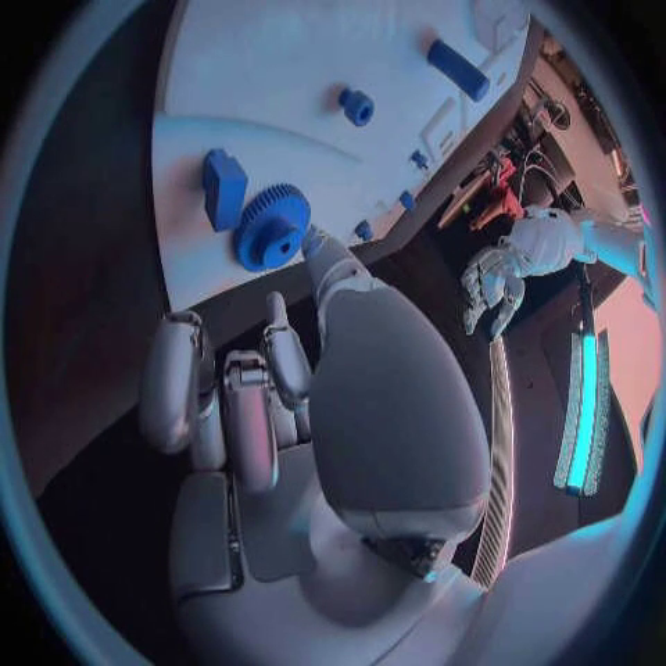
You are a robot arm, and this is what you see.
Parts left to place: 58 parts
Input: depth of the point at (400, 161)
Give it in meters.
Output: 0.169 meters, roughly.
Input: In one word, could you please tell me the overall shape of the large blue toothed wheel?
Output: Round
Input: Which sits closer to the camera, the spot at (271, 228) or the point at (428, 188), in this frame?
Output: The spot at (271, 228) is closer to the camera.
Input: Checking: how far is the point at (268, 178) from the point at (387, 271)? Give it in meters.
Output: Close to 1.228 meters.
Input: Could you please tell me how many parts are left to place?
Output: There are 58 parts left to place.
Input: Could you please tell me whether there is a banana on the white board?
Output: No, there isn't.
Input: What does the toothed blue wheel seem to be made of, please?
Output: Blue plastic
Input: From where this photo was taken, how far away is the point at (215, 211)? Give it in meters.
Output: Its depth is about 0.062 meters.
